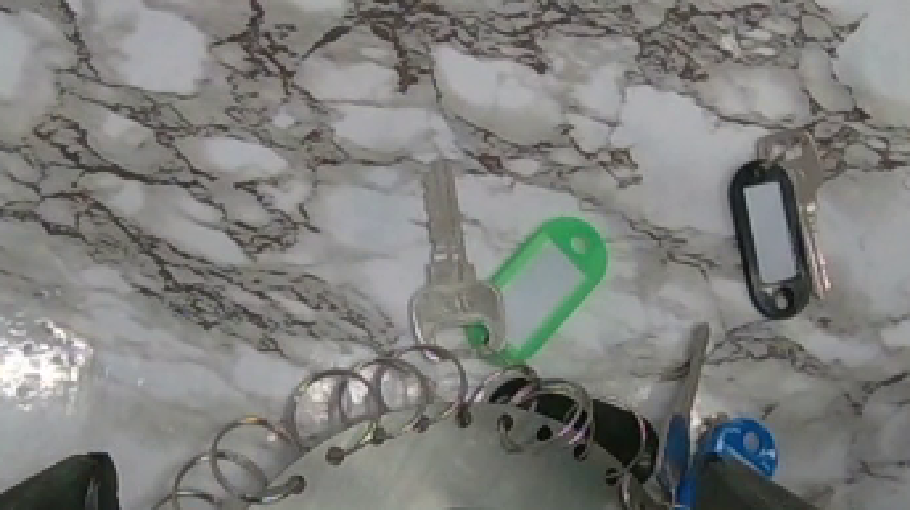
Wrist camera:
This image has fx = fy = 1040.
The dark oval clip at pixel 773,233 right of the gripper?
yes

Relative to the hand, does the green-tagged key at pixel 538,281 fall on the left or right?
right

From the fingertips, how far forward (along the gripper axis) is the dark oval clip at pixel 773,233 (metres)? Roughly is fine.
0.15 m

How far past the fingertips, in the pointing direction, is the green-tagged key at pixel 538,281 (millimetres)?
116 mm

